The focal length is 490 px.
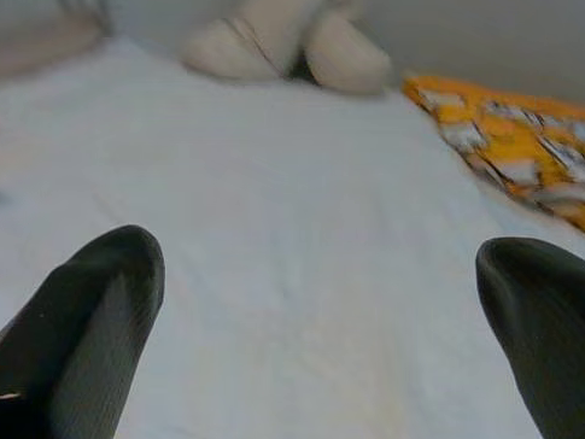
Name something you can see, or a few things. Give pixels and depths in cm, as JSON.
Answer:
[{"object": "cream plush toy", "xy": [285, 25], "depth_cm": 102.5}]

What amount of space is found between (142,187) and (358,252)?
0.246m

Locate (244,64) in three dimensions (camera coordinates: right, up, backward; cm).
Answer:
(-10.2, 32.6, -101.6)

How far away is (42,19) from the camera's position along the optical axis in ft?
3.065

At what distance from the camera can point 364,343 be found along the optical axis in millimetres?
384

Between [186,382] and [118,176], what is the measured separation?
309mm

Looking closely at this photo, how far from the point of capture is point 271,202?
56.6 cm

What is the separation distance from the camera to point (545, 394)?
0.081 m

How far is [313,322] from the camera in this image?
0.394 metres

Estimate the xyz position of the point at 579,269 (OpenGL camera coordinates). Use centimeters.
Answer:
(4.6, -0.8, -8.0)

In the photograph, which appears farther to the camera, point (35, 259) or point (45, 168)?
point (45, 168)

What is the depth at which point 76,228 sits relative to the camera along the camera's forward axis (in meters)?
0.446

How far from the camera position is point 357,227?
0.550 metres

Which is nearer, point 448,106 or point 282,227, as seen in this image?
point 282,227

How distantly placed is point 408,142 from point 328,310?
19.83 inches

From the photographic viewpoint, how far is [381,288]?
453 mm
